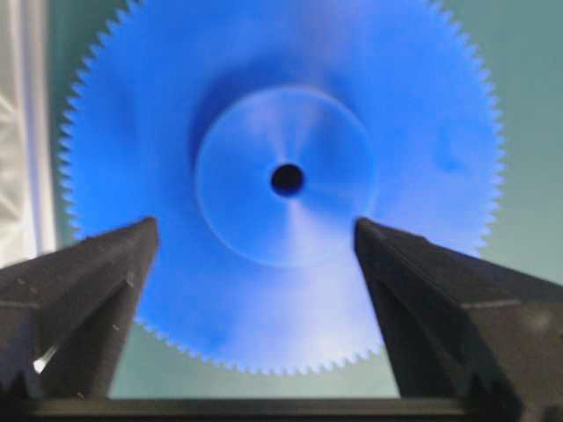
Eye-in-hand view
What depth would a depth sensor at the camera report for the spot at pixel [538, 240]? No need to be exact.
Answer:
224mm.
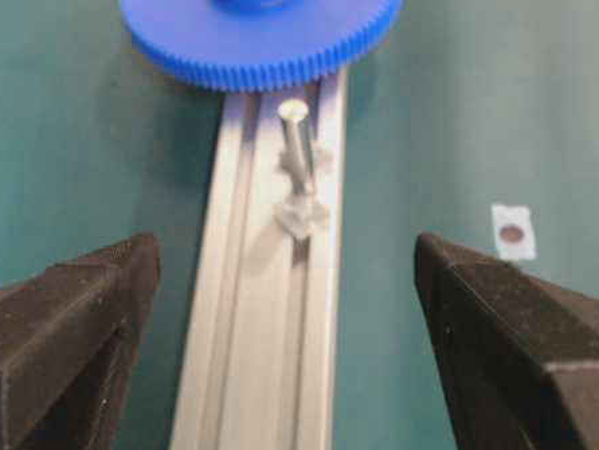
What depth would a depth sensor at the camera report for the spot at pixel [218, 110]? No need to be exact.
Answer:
472mm.
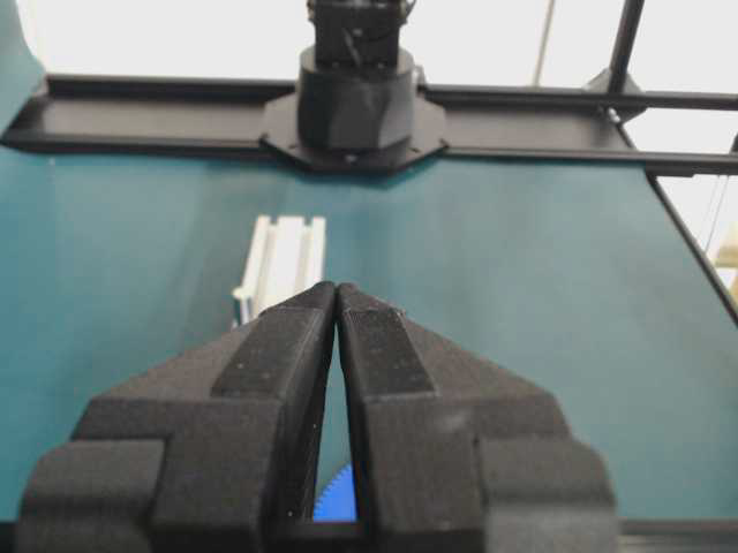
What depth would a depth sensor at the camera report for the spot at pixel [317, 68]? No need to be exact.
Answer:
757mm.
